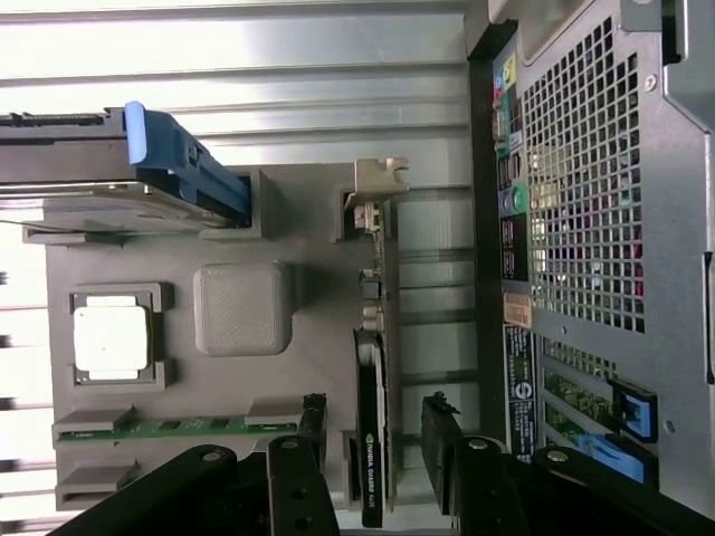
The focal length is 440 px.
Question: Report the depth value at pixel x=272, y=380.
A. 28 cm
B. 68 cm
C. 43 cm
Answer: A

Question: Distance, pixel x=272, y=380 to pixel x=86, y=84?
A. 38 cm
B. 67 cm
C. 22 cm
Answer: C

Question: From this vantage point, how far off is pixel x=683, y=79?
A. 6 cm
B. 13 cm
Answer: B

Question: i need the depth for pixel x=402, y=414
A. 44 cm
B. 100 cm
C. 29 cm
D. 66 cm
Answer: C

